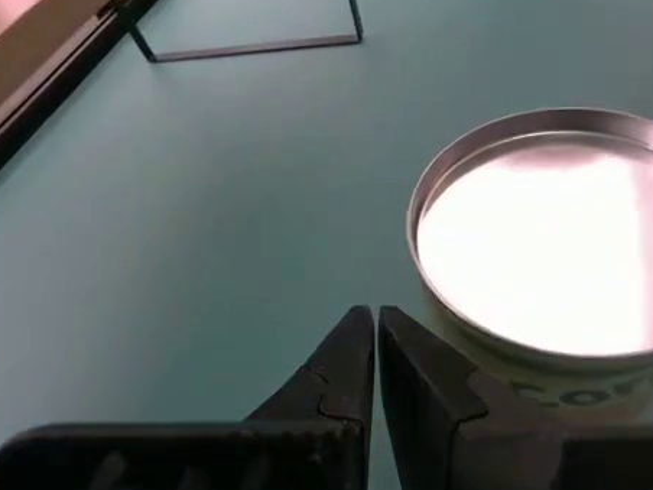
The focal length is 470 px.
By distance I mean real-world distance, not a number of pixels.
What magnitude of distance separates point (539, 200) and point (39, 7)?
0.454 feet

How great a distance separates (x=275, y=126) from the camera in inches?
12.24

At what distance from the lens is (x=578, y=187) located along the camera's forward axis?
10.7cm

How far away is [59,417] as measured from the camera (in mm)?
217

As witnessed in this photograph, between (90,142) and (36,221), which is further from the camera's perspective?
(90,142)

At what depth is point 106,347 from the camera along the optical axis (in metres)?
0.235

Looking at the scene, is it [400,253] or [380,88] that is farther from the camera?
[380,88]

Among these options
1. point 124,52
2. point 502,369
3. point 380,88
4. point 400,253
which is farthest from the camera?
point 124,52

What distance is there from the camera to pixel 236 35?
1.316 feet

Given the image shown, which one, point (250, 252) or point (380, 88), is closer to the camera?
point (250, 252)

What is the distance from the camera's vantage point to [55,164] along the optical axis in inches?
13.92

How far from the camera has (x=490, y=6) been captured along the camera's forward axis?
0.327 meters

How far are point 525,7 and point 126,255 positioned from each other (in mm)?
305

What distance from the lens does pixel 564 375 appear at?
0.092 metres

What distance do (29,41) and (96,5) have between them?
0.027 m

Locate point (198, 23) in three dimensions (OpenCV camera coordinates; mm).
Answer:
(-119, -206, 436)

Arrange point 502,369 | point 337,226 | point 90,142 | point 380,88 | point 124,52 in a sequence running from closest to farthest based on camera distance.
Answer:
point 502,369 < point 337,226 < point 380,88 < point 90,142 < point 124,52

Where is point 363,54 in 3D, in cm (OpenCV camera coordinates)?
(2.6, -13.7, 33.4)

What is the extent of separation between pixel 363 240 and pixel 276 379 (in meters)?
0.079

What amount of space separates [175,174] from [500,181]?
242mm

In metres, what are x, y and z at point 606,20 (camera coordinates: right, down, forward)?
(0.173, -0.138, 0.284)

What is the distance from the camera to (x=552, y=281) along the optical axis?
97 millimetres

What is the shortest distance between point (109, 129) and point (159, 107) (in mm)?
43
